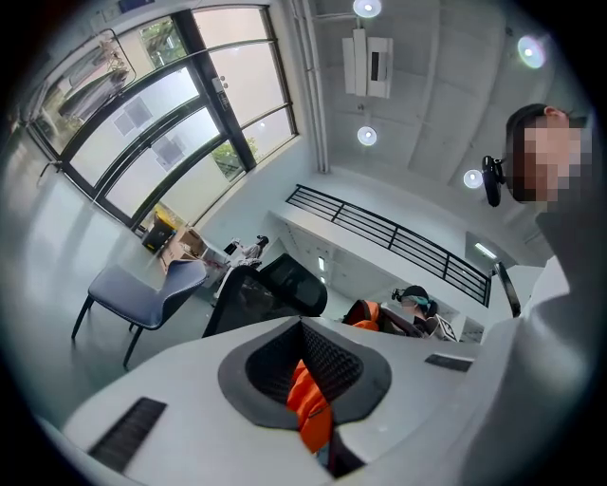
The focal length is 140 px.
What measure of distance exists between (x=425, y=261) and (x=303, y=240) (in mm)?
3505

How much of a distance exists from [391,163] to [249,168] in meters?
4.268

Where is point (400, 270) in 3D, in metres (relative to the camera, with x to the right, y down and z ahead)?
(1.965, 0.548, 2.511)

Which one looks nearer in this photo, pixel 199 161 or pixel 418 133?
pixel 199 161

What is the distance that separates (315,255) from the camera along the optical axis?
5081mm

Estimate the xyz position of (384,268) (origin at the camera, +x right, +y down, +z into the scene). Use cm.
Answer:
(163.5, 50.7, 259.7)

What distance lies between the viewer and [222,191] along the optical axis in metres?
2.782

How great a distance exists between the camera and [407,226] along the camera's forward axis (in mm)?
3078

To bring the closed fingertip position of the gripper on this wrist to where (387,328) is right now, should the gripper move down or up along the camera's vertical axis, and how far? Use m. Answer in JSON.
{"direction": "down", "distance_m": 0.120}

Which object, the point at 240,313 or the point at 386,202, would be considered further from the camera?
the point at 386,202

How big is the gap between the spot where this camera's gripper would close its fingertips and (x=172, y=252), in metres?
2.627

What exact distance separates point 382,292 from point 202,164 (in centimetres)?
586.3

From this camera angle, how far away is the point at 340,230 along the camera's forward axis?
3137mm

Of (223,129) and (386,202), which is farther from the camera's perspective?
(386,202)

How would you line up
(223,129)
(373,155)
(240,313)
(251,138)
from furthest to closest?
(373,155) > (251,138) > (223,129) > (240,313)

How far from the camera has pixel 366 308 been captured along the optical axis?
25.4cm

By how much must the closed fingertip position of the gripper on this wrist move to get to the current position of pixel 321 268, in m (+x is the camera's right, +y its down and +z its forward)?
(0.744, 0.915, 5.237)

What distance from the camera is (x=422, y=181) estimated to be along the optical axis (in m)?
3.494

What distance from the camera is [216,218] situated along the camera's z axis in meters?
2.651

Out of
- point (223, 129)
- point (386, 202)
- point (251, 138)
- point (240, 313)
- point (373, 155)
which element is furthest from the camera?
point (373, 155)

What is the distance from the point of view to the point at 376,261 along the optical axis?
8.810ft

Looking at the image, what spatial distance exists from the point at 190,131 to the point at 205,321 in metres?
2.932

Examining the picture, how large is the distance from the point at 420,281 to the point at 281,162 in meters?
4.132

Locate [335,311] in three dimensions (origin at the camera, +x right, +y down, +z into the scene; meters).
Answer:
(1.518, 3.173, 6.112)

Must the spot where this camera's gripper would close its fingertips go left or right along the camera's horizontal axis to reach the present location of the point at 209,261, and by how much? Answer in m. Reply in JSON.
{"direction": "left", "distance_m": 1.734}

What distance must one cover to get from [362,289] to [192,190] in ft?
19.092

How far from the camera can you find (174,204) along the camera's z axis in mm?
2070
